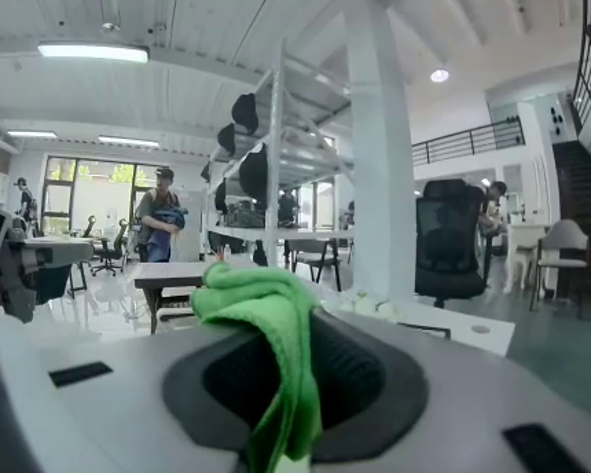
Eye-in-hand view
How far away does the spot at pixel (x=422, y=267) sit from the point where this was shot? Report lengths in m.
1.459 m

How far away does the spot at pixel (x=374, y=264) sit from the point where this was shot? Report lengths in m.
0.915 m

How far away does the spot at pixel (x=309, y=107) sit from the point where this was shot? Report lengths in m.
1.225 m

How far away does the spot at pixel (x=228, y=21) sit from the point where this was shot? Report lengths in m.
1.234 m

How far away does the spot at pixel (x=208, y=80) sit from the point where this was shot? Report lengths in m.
2.069 m

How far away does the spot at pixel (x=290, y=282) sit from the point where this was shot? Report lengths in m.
0.110 m

